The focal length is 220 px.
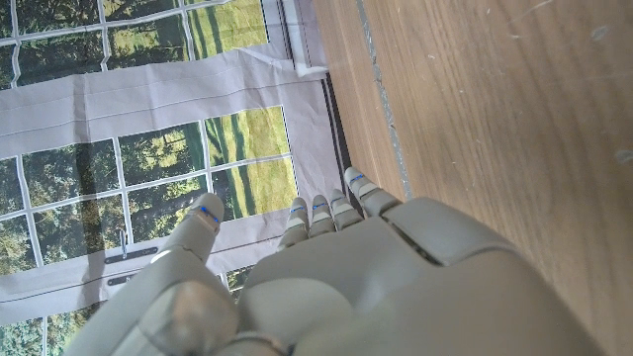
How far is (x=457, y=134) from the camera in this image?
0.567 ft

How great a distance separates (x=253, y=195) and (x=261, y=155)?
0.087 m

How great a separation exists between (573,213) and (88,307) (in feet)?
2.426

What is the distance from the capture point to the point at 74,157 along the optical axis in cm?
48.9

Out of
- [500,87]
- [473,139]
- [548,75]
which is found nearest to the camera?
[548,75]

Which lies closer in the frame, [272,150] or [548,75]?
[548,75]

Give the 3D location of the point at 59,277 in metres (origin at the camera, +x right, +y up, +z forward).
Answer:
(-0.536, -0.185, 0.472)

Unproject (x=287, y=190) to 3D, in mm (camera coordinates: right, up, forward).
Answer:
(-57, -16, 521)

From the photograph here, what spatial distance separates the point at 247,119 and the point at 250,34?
7.98 inches

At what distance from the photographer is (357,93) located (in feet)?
1.250

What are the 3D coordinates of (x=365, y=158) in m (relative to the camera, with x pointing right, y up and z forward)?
(0.101, 0.042, 0.417)

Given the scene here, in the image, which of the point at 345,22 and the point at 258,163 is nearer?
the point at 345,22

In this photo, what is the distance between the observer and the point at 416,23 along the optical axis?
0.190 m

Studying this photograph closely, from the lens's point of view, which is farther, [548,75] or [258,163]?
[258,163]

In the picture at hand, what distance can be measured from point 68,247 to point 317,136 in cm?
59.2

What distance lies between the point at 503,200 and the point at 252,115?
490mm

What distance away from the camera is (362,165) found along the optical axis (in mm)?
446

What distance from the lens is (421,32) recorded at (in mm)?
185

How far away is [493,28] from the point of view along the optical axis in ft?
0.416

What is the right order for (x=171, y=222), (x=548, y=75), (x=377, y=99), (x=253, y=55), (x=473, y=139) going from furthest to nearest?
(x=253, y=55) > (x=171, y=222) > (x=377, y=99) > (x=473, y=139) > (x=548, y=75)

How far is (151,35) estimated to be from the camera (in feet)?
1.790

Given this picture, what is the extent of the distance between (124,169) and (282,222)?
377 millimetres

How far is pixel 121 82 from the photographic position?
519 mm
